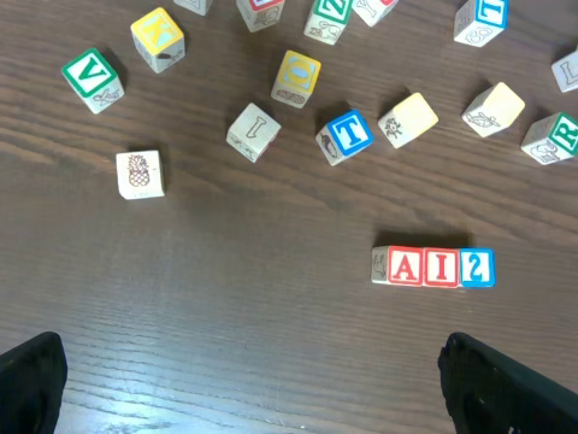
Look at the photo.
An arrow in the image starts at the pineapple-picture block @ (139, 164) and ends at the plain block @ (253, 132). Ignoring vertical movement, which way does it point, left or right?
right
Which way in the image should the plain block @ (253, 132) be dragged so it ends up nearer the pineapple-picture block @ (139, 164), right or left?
left
